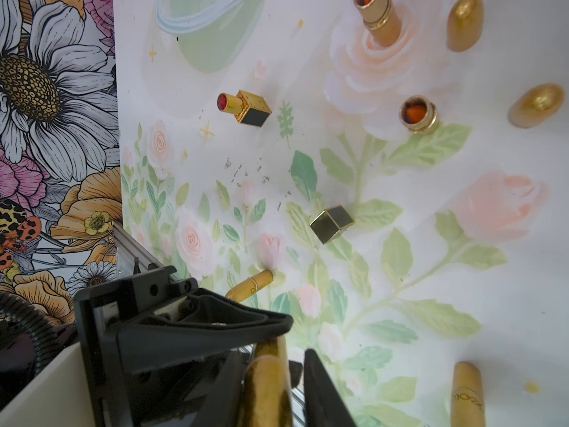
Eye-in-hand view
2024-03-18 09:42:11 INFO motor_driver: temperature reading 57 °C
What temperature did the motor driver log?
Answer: The motor driver logged a temperature of 57 °C.
Guess how far the point at column 552, row 383 is from the lens.
Answer: about 7 inches
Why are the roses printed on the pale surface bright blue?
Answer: They aren't bright blue; the printed roses are a soft pink.
How far into the scene is the square black-and-gold lipstick seen at column 243, row 107, counting from the camera?
Answer: about 10 inches
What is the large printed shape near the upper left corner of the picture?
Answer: It is a big daisy-like flower with white petals.
Along the viewing direction, how far away is the square cap seen at column 332, row 223?
Answer: about 9 inches
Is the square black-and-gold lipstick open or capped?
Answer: It is open, with its coloured tip showing.
